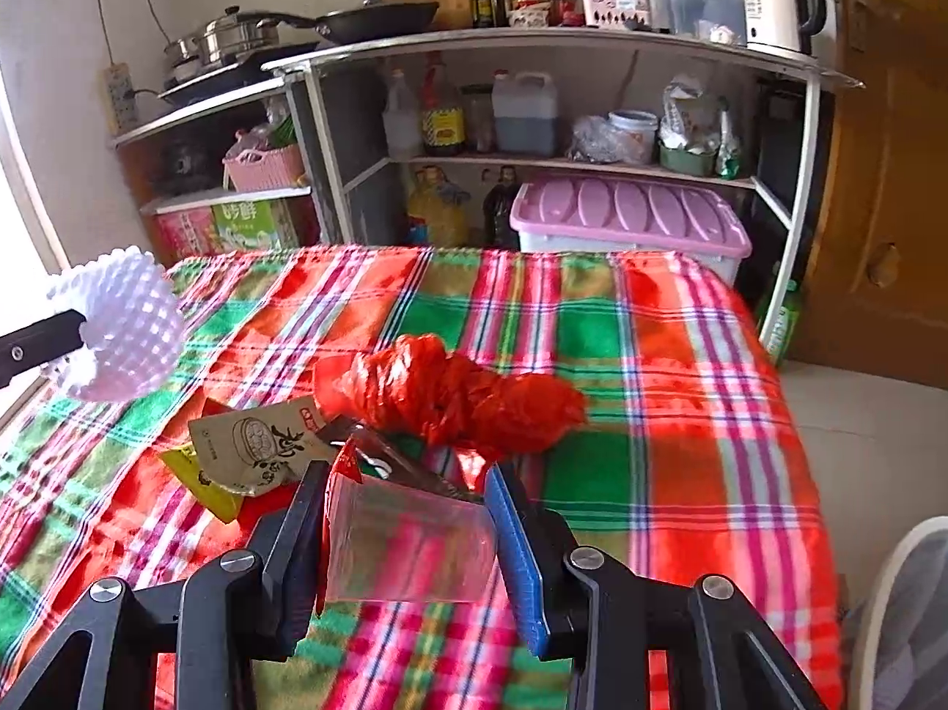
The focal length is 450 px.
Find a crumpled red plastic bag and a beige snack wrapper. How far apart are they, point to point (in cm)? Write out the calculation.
Crumpled red plastic bag: pixel (454, 391), depth ≈ 20.8 cm
Beige snack wrapper: pixel (256, 450), depth ≈ 22.8 cm
Difference in the image plane ≈ 10.7 cm
Depth difference = 22.8 − 20.8 = 2.0 cm
Distance = √(difference in the image plane² + depth difference²) = √(10.7² + 2.0²) = 10.9 cm
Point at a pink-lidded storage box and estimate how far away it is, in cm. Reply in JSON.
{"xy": [623, 215], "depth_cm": 85.4}
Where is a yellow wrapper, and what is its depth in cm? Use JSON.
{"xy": [198, 479], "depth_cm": 21.2}
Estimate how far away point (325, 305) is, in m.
0.354
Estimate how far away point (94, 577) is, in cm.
18.8
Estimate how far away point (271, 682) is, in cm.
14.7
